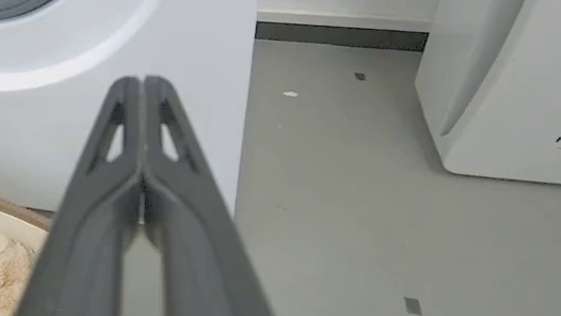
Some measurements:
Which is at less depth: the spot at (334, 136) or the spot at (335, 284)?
The spot at (335, 284).
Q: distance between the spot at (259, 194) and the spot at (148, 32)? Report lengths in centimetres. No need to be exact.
37 cm.
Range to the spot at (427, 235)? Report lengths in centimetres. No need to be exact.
79 cm.
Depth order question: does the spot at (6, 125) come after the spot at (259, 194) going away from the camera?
No.
